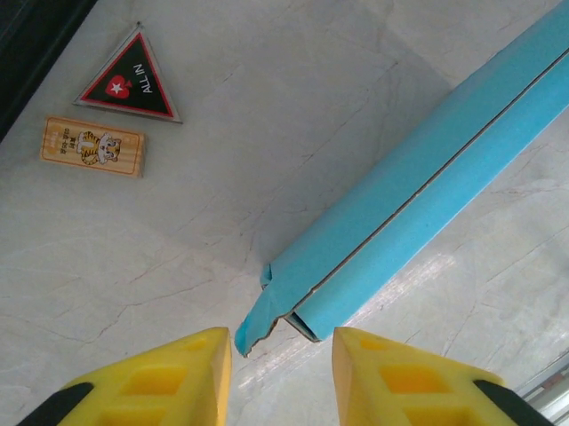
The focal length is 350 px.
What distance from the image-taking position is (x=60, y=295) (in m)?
0.232

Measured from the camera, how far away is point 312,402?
26.1 centimetres

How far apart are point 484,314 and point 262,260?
185mm

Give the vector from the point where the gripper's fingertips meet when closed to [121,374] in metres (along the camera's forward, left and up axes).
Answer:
(-0.026, 0.031, 0.004)

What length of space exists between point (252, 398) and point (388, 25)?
11.62 inches

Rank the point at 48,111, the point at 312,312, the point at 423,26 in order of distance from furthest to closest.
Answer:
the point at 423,26, the point at 48,111, the point at 312,312

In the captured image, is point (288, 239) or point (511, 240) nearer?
point (288, 239)

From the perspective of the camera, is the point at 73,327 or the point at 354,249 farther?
the point at 73,327

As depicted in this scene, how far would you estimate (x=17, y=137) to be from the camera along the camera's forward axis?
0.225m

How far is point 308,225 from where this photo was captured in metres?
0.255

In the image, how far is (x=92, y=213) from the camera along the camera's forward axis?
234 millimetres

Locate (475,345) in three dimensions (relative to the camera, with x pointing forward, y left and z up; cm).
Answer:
(27.9, -15.8, -10.6)

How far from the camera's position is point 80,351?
0.235 meters

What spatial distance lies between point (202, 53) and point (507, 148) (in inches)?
7.74

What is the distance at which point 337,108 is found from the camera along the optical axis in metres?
0.255

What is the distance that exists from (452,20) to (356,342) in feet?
0.928

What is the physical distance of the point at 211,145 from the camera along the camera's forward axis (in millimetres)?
243

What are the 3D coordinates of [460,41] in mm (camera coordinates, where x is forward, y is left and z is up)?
(268, -141, 134)

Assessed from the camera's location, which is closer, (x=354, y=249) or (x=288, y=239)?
(x=354, y=249)

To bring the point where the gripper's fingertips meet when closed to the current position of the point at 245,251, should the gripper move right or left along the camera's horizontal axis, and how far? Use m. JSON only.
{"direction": "left", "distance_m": 0.025}

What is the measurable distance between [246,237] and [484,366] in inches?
8.65

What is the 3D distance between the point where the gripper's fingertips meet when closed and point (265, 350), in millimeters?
174

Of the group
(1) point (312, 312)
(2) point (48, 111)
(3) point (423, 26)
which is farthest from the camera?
(3) point (423, 26)

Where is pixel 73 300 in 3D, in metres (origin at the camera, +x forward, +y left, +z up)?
(0.234, 0.139, -0.058)

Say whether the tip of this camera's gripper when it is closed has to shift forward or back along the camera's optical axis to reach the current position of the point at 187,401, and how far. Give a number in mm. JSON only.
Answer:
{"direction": "back", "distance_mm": 35}

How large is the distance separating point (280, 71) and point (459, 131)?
0.485 ft

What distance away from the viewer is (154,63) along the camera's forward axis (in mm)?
229
